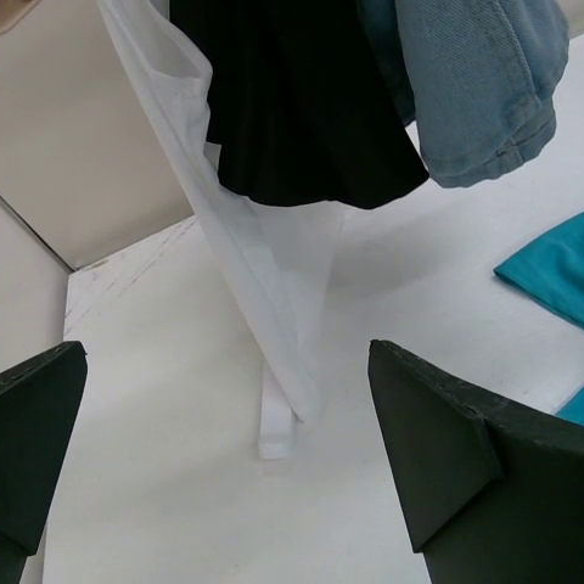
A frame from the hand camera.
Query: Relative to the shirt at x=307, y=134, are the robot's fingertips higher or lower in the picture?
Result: lower
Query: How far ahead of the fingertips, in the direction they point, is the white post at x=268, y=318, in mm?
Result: 140 mm
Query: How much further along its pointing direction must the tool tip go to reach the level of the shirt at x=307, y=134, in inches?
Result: 6.8 in
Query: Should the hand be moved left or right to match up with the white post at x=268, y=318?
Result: right
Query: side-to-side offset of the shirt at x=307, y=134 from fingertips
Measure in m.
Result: right: 0.045 m
